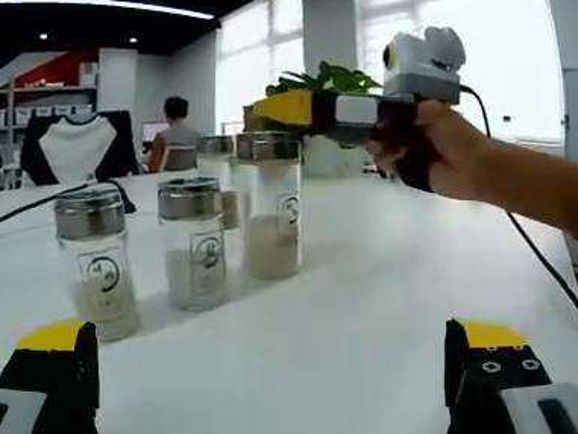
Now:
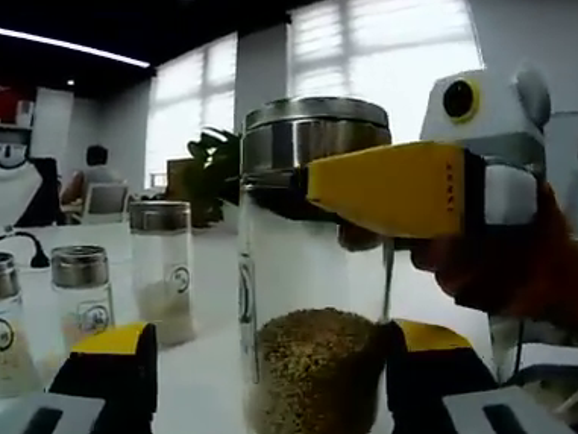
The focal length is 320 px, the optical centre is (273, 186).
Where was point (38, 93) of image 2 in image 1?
[100, 53]
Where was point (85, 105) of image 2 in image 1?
[150, 60]
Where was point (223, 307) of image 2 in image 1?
[321, 243]
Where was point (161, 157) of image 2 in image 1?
[233, 105]
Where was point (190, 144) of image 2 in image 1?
[268, 89]
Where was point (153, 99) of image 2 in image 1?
[220, 50]
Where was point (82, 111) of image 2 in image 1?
[148, 66]
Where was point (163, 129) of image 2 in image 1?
[232, 79]
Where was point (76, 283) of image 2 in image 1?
[187, 214]
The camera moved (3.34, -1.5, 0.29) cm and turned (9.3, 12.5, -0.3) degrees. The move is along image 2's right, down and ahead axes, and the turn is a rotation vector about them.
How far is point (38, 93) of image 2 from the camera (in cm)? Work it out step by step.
Same point in image 1: (100, 53)
Lens distortion: too large to triangulate
Depth ≈ 382.4 cm
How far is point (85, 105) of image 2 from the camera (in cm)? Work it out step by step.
Same point in image 1: (150, 60)
Lens distortion: too large to triangulate
Depth ≈ 464.5 cm
